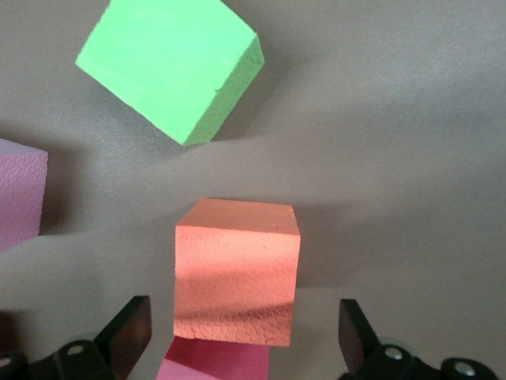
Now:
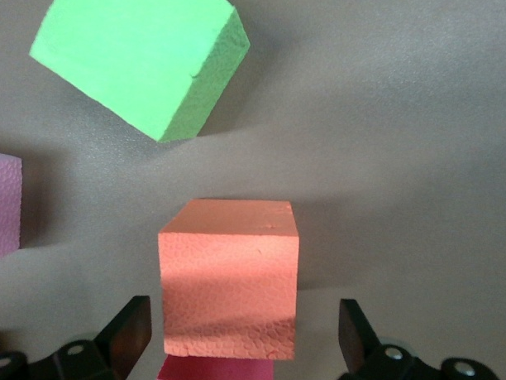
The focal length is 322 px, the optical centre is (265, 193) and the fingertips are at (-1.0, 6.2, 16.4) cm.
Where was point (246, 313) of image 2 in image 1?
[249, 302]
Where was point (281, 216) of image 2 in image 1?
[284, 217]
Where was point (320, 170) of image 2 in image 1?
[321, 178]
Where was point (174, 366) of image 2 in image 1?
[180, 347]
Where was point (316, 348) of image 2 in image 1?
[308, 343]
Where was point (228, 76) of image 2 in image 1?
[243, 89]
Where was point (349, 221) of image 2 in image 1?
[345, 226]
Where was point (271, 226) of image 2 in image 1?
[276, 225]
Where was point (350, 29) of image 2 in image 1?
[354, 53]
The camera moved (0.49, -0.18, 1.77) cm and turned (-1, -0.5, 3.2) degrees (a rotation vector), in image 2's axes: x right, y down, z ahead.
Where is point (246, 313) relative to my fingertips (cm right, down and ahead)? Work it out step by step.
In image 1: (249, 302)
Lens distortion: small
Corrected for the turn = (249, 302) rotated by (1, 0.5, -3.2) degrees = (258, 296)
Disparity in y = 296 − 313 = -17 px
Pixels from centre = 296 − 193 = 103 px
Depth = (focal length × move down − pixels from centre × move ahead) ÷ disparity = (322 × (-0.18) − 103 × 1.77) ÷ (-17) = (-57.96 − 182.31) ÷ (-17) = -240.27 ÷ (-17) = 14.1 cm
Right of the camera = (x − centre x) × depth ÷ focal length = (246 − 265) × 14.1 ÷ 322 = -0.8 cm
Down from the camera = (y − centre y) × depth ÷ focal length = (313 − 193) × 14.1 ÷ 322 = 5.3 cm
From the fingertips = (right, down, depth) − fingertips = (-0.8, 5.3, 14.1) − (-1.0, 6.2, 16.4) = (0.2, -0.9, -2.3) cm
Is that point where the fingertips would close? maybe
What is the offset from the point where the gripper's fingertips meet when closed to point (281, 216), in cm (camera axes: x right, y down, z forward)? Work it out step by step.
In image 1: (284, 217)
Lens distortion: small
Corrected for the turn = (284, 217) rotated by (1, 0.5, -3.2) degrees = (288, 210)
Disparity in x = 288 − 281 = 7 px, too small to triangulate
Estimated depth ≈ 16.0 cm
Right of the camera = (x − centre x) × depth ÷ focal length = (281 − 265) × 16.0 ÷ 322 = 0.8 cm
Down from the camera = (y − centre y) × depth ÷ focal length = (216 − 193) × 16.0 ÷ 322 = 1.1 cm
From the fingertips = (right, down, depth) − fingertips = (0.8, 1.1, 16.0) − (-1.0, 6.2, 16.4) = (1.8, -5.1, -0.4) cm
Is that point where the fingertips would close? no
